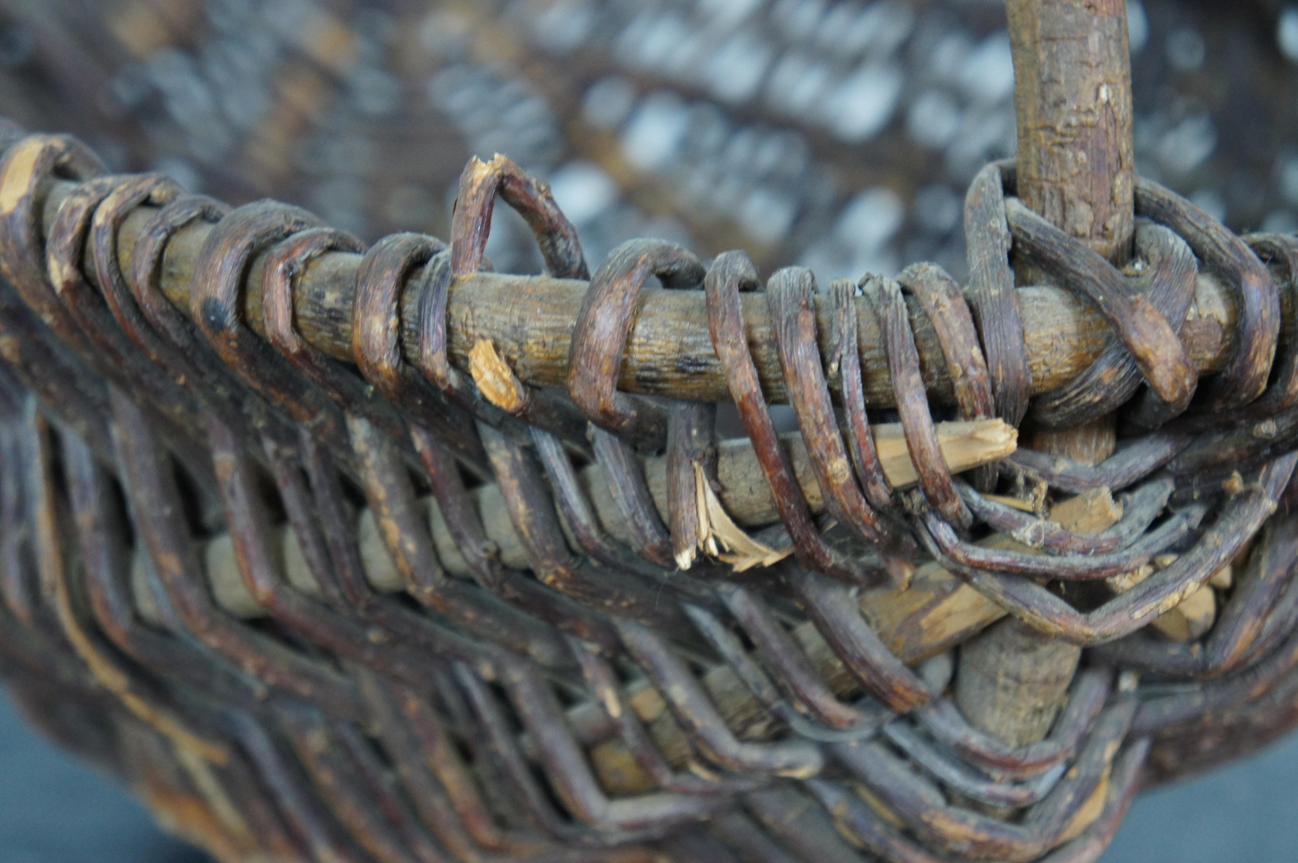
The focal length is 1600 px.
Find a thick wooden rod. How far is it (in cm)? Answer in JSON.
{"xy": [671, 326], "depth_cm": 22.5}
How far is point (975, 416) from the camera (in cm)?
21.7
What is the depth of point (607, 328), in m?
0.22
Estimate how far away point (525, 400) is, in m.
0.23
